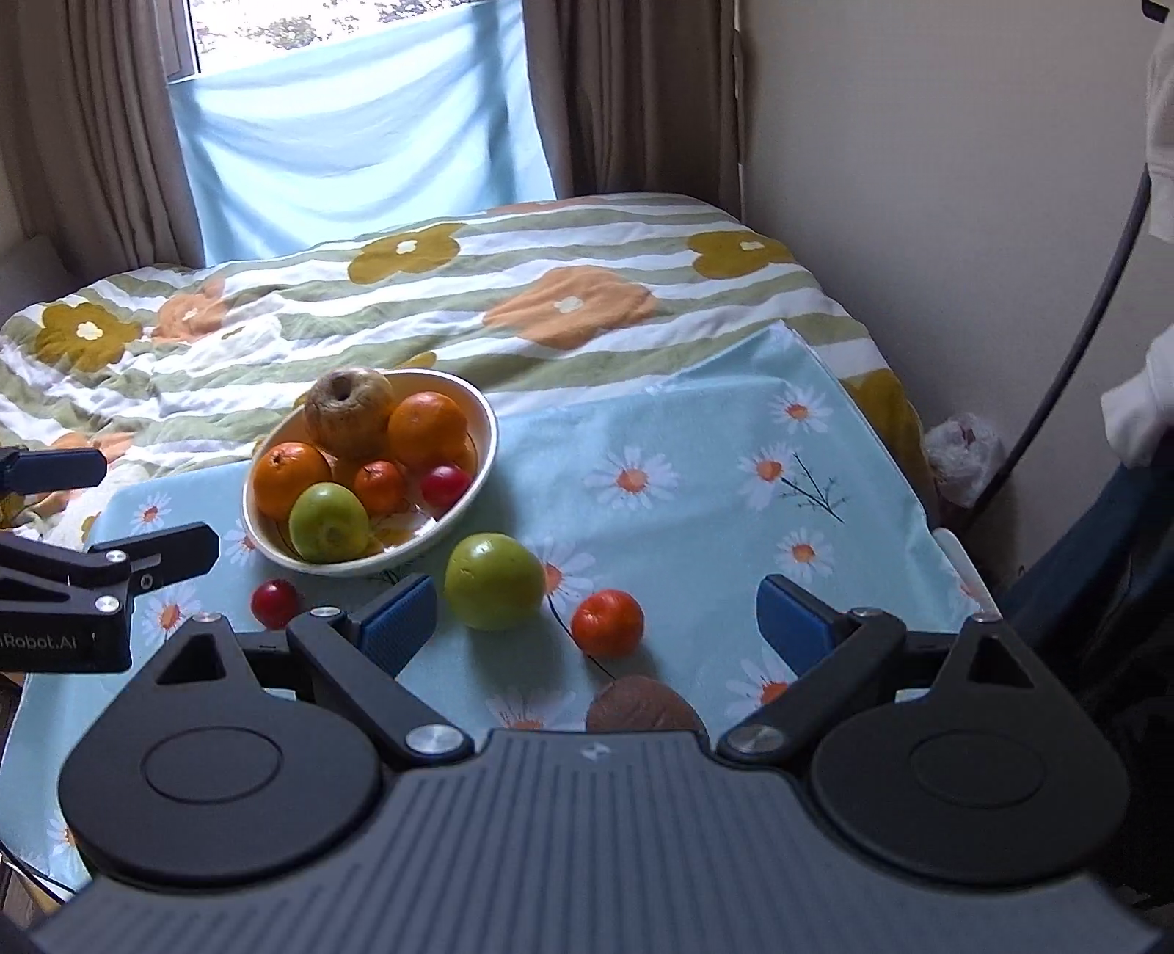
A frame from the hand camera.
Q: Seen from the reverse side of a transparent slide of this photo, which side of the green apple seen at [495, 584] is the red fruit seen at [275, 604] on: left or right?
A. left
B. right
A: B
Q: If the image were flipped so that up becomes down, which side of the brown wrinkly fruit seen at [637, 704] would the red fruit seen at [275, 604] be on, left or right?
A. left
B. right
A: A
